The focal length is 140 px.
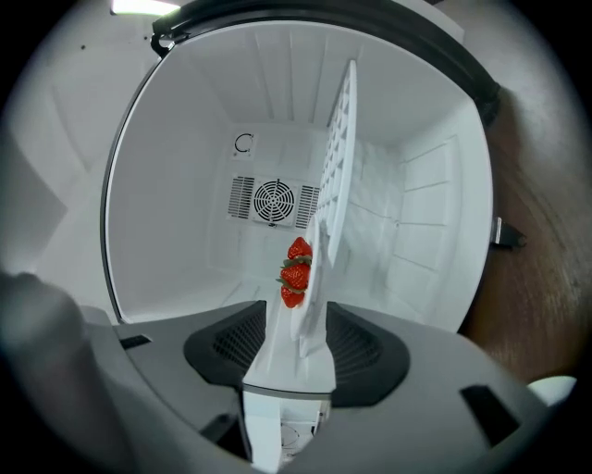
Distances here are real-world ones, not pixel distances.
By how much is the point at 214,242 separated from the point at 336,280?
28.8cm

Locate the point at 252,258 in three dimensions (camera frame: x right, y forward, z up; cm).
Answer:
(-9.3, 29.4, -4.9)

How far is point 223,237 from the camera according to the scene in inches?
11.47

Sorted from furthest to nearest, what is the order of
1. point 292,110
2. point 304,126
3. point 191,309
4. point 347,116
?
point 304,126 → point 292,110 → point 191,309 → point 347,116

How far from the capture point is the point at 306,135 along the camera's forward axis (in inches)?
10.33

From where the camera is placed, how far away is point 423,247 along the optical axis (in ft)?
0.579

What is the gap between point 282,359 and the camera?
12.4cm

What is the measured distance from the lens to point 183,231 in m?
0.213

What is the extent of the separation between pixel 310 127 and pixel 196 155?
0.765 feet

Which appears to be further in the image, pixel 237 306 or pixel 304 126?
pixel 304 126

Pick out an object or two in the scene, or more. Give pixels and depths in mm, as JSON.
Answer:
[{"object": "white shelf", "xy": [341, 158], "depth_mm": 116}]

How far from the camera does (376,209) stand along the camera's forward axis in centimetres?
27.9

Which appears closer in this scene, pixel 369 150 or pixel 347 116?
pixel 347 116

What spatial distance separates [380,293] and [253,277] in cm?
28.0

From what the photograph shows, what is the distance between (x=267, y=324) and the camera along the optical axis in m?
0.177

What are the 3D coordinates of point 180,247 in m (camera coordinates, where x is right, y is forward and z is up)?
(-0.206, 0.209, -0.021)

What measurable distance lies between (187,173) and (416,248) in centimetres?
40.8

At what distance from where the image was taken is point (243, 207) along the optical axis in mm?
284
